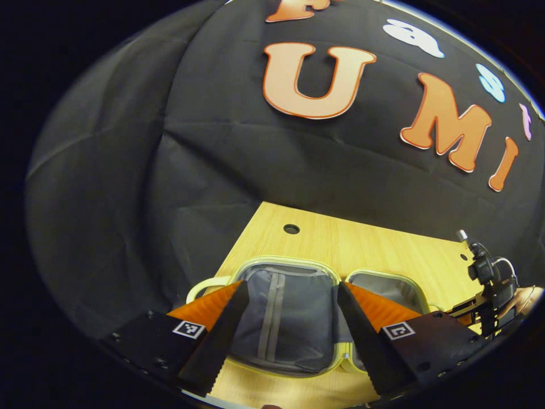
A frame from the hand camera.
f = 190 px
estimated depth of the spot at pixel 273,177 - 0.646 meters.
Euclidean distance the spot at pixel 353,204 to the spot at pixel 273,177 - 0.314 meters.
camera distance difference the spot at pixel 235,233 vs the spot at pixel 243,244 - 0.306 meters.
camera depth of the spot at pixel 353,204 - 0.622 meters.
d(the spot at pixel 352,86, the spot at pixel 269,217) - 0.569 meters.
dist the spot at pixel 235,233 to the spot at pixel 409,169 - 0.764 meters.
nearer to lens (the spot at pixel 409,169 / the spot at pixel 269,217) - The spot at pixel 409,169.
the spot at pixel 352,86 depth (from camera) - 0.349 meters.
